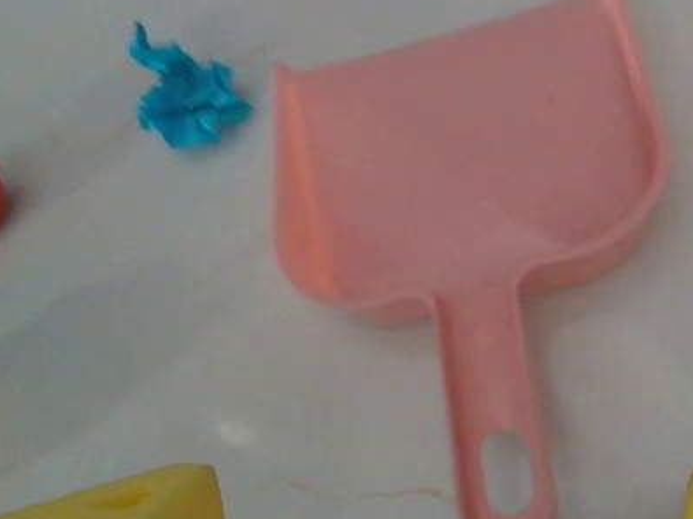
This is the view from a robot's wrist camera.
If only the blue scrap located at 186,99 can move, must it move right to line up with the gripper?
A. No
B. Yes
-> B
so is the flat pink dustpan located at 464,163 within 360 mm of the fingertips in a straight line or what?
A. Yes
B. No
-> A
